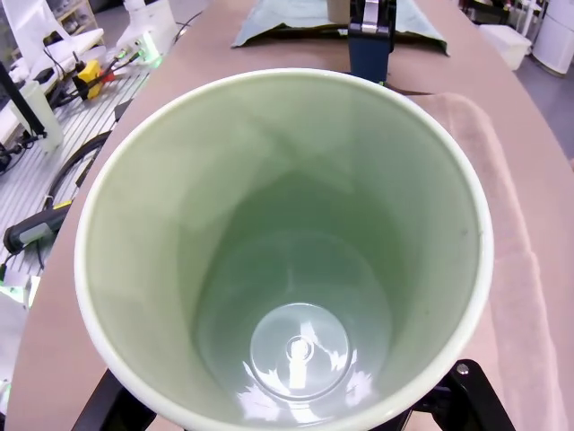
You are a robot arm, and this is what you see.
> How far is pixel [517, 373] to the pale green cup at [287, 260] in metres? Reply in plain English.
My estimate is 0.184m.
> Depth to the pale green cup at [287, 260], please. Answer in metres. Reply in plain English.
Its depth is about 0.157m.
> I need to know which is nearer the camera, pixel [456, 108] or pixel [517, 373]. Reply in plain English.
Pixel [517, 373] is closest.
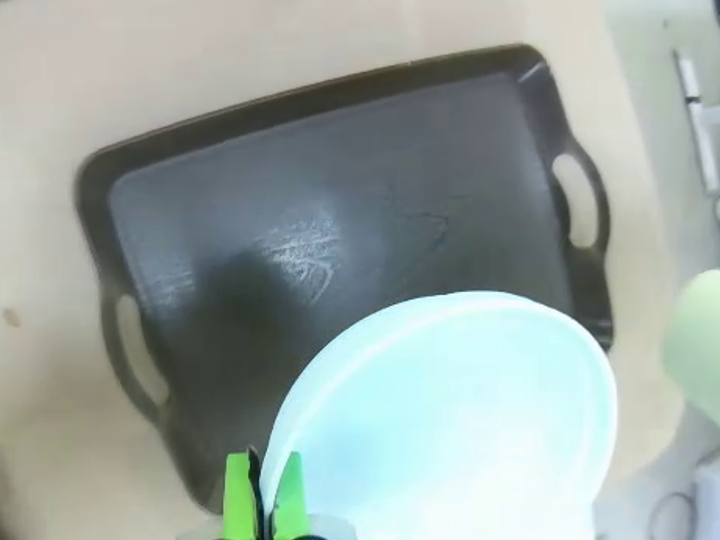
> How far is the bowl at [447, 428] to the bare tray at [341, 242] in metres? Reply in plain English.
My estimate is 0.279m.
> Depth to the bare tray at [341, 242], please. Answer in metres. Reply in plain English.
Its depth is about 0.428m.
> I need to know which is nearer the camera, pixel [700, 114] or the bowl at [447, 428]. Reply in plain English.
The bowl at [447, 428] is closest.
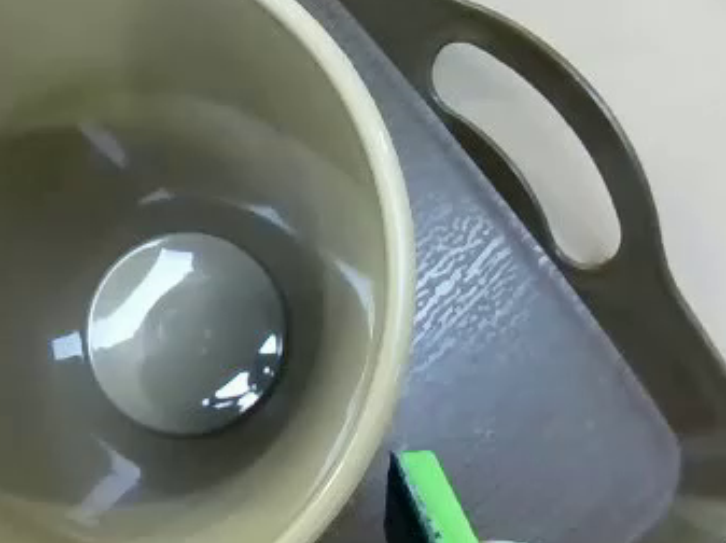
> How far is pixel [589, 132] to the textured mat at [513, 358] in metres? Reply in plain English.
My estimate is 0.074m.
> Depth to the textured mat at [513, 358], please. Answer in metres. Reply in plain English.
Its depth is about 0.247m.
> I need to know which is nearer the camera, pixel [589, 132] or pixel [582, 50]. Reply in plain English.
Pixel [589, 132] is closest.
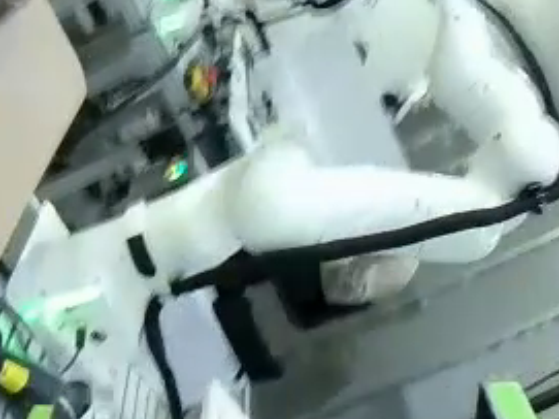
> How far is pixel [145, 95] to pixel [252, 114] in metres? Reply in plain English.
My estimate is 0.419m.
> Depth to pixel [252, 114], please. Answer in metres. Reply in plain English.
Its depth is about 2.649m.
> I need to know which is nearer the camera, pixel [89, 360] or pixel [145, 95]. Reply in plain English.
Pixel [89, 360] is closest.
